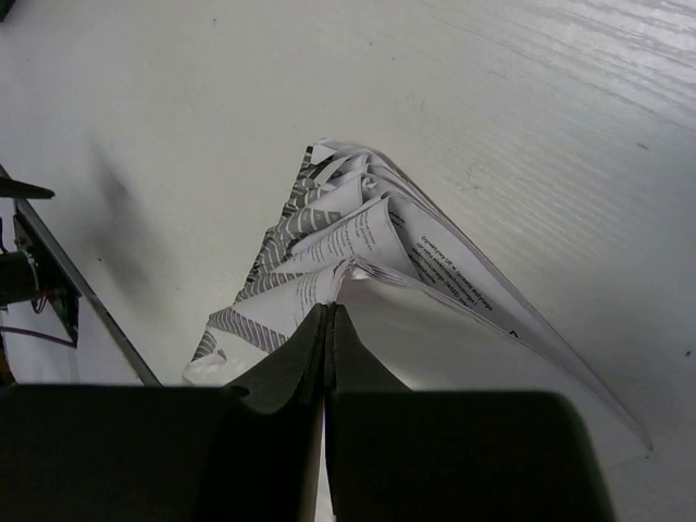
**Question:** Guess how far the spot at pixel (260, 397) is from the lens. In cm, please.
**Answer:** 7.1 cm

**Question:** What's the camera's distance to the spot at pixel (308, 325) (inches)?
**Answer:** 4.7 in

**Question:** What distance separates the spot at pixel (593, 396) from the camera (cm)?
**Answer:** 15.9 cm

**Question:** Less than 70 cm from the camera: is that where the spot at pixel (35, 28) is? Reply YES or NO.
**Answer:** YES

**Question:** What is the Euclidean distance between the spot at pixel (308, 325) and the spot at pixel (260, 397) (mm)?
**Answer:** 48 mm

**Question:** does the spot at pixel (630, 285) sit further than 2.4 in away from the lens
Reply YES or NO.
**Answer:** YES

